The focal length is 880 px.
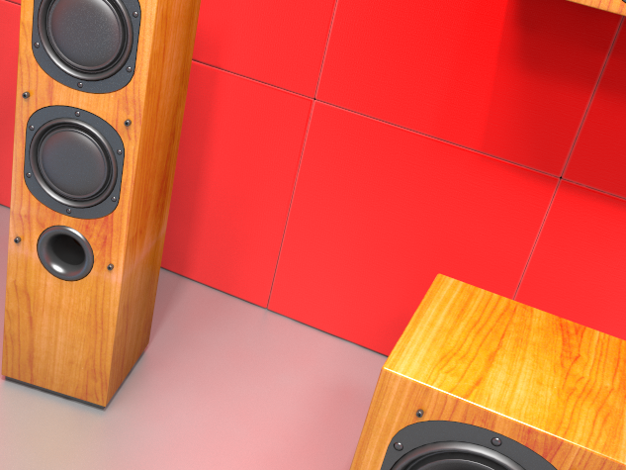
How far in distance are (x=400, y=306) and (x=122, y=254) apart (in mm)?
687

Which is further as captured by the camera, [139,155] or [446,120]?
[446,120]

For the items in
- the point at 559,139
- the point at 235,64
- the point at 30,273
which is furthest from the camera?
the point at 235,64

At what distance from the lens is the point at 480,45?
163 cm

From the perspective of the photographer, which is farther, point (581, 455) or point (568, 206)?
point (568, 206)

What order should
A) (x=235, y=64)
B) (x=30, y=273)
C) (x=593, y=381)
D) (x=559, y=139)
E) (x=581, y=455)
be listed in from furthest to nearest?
(x=235, y=64) → (x=559, y=139) → (x=30, y=273) → (x=593, y=381) → (x=581, y=455)

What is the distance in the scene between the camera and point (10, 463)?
1.38m

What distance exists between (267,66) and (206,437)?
2.45 ft

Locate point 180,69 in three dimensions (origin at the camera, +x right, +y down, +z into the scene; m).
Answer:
(-0.22, -0.27, 1.44)

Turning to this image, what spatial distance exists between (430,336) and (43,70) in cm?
70

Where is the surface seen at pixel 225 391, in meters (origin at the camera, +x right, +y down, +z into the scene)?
(-0.17, 0.30, 1.68)

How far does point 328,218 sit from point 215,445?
56cm

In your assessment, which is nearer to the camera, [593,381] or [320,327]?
[593,381]

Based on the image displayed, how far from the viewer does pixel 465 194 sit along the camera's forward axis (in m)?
1.74

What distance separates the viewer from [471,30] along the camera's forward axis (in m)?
1.63

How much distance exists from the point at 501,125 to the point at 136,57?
2.38ft

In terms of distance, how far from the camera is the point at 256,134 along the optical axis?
6.06ft

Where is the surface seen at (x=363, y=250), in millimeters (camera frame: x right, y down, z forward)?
(106, 34, 1855)

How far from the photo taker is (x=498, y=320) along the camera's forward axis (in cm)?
142

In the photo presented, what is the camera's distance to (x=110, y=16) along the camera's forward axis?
1.25 metres

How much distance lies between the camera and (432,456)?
1248 millimetres

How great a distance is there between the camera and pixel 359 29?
1.70m

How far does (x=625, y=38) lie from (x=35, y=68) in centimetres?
98
